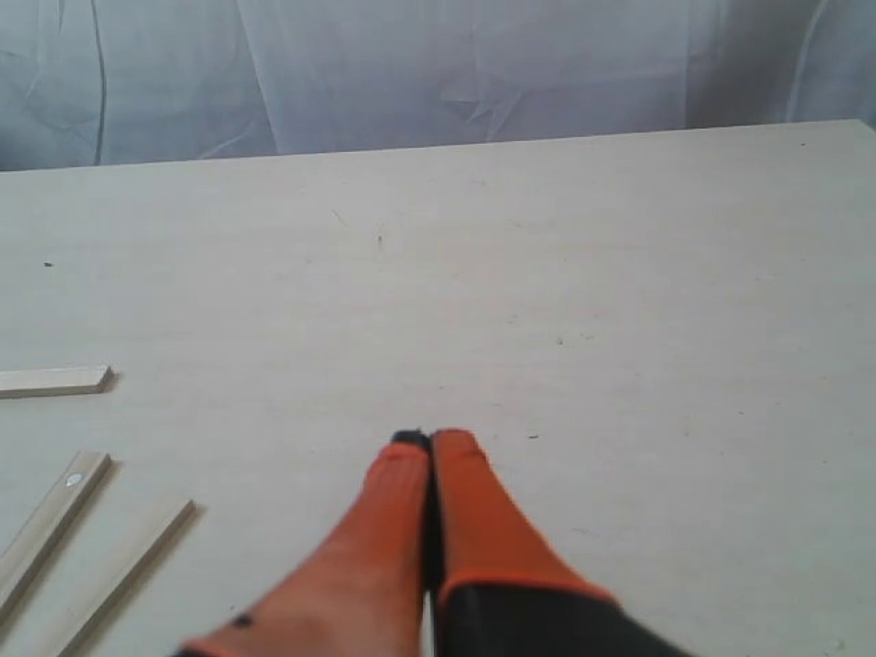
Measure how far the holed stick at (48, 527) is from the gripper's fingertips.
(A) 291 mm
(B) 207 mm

(A)

